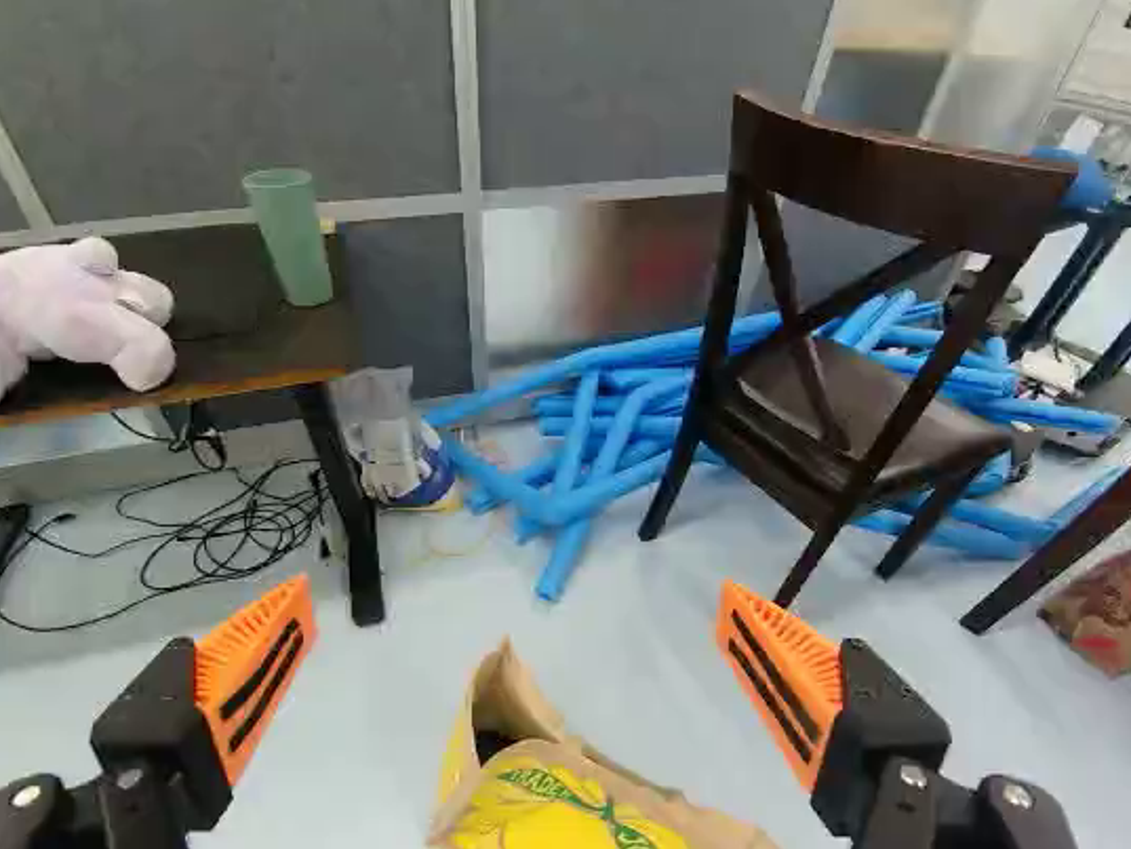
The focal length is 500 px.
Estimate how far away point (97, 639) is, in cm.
106.7
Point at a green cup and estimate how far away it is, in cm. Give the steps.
Location: (279, 192)
Edge pixels: (265, 246), (318, 226)
Size in pixels = sqrt((318 - 265)^2 + (246 - 226)^2) = 57 px
True size ≈ 7.9 cm
Depth = focal length * true size / size in pixels = 500 * 7.9 / 57 = 69.3 cm
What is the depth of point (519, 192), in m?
1.153
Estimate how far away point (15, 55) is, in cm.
79.7
